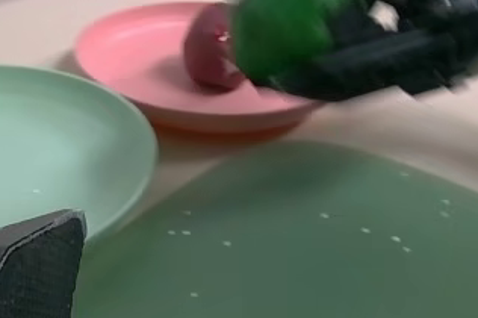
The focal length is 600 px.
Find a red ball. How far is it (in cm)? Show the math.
Location: (211, 46)
Endpoints: (200, 9), (220, 93)
Size in the image = sqrt((220 - 200)^2 + (93 - 9)^2) = 86 px
Real size: about 5.7 cm
Distance = focal length * real size / size in the image = 600 * 5.7 / 86 = 39.8 cm
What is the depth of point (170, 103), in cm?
38.9
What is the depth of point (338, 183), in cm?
32.9
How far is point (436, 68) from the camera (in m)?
0.278
